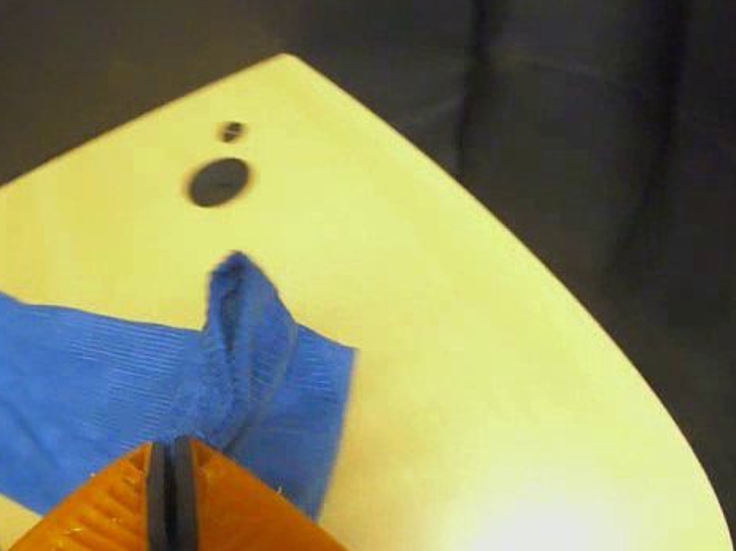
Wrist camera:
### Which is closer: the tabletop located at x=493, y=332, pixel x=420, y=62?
tabletop located at x=493, y=332

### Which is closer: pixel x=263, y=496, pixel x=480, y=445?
pixel x=263, y=496

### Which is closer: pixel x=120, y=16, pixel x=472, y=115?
pixel x=120, y=16

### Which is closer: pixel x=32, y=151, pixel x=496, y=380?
pixel x=496, y=380

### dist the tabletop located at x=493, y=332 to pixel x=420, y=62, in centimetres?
44.8

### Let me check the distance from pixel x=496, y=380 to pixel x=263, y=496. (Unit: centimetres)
17.4

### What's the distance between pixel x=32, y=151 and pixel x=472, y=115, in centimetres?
55.7

